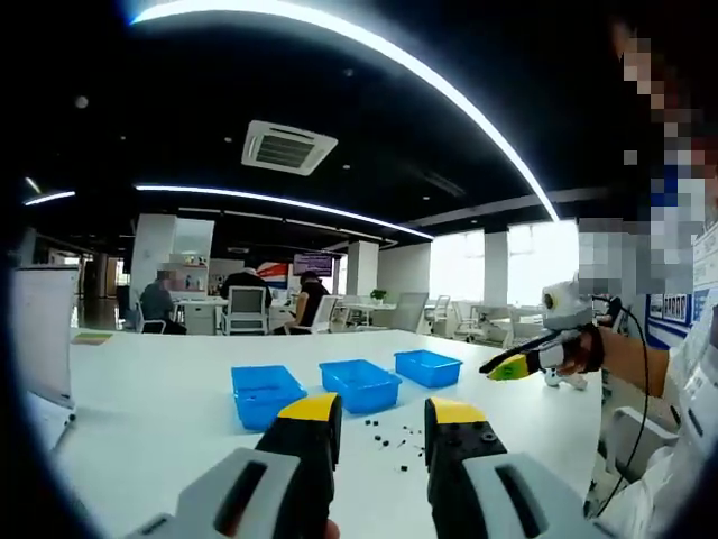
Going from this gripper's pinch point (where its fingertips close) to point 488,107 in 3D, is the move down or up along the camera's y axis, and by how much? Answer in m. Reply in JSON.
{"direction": "up", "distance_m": 1.795}

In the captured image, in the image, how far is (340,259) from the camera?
17.433ft

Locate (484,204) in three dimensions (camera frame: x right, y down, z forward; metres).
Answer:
(2.028, -1.594, 3.909)

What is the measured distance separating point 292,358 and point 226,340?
345 millimetres

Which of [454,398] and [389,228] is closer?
[454,398]

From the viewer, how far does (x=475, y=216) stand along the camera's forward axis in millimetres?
4131

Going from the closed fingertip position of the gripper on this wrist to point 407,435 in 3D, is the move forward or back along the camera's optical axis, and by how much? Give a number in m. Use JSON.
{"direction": "forward", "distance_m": 0.203}

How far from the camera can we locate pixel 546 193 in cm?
280.4

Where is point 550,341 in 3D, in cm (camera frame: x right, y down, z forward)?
(23.0, 6.8, 24.6)

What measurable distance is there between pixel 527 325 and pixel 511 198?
8.910ft

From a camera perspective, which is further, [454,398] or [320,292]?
[320,292]

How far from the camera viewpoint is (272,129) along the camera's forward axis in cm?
173.5

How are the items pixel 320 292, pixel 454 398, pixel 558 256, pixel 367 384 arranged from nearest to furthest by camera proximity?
1. pixel 454 398
2. pixel 367 384
3. pixel 320 292
4. pixel 558 256

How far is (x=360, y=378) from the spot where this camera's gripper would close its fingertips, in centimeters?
47.1

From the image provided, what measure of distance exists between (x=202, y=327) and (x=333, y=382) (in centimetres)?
288.5

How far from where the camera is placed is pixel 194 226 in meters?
3.050

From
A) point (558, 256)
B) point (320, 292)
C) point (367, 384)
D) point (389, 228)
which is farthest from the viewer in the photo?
point (389, 228)

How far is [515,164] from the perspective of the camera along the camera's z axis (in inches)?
83.56

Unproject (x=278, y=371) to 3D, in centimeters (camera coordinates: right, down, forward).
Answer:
(-21.2, 17.7, 46.9)

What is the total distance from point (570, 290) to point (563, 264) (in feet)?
14.787

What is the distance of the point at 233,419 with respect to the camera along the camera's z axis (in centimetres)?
30.5

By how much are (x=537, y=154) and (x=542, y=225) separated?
206.7cm

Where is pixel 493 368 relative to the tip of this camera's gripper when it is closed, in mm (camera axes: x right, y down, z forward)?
(156, 52, 148)

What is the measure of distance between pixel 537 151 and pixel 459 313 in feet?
10.769

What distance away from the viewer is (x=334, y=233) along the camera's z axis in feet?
16.775

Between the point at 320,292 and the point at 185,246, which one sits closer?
the point at 320,292

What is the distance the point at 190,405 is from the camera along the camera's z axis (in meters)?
0.298
